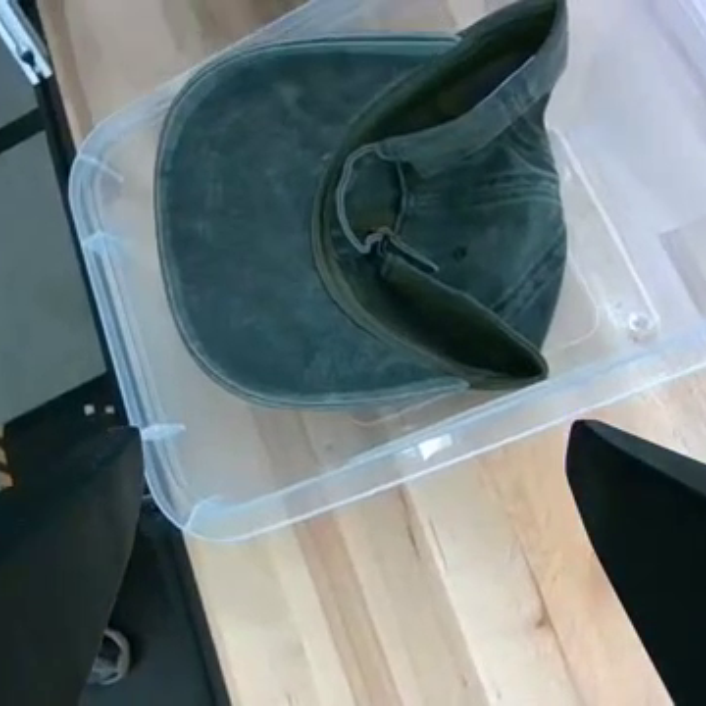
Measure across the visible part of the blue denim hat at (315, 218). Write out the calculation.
True span ≈ 17.5 cm
Endpoints: (160, 237), (557, 189)
Span in pixels = √((557 - 160)² + (237 - 189)²) = 400 px
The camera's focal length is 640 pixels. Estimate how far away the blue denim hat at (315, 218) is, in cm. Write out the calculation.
Distance from the camera = focal length · true span / span in pixels = 640 · 17.5 / 400 = 28.0 cm
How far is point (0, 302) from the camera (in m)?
1.575
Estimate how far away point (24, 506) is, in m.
0.076
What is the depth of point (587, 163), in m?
0.363
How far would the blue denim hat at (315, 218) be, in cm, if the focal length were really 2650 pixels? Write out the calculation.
Distance from the camera = focal length · true span / span in pixels = 2650 · 17.5 / 400 = 115.9 cm
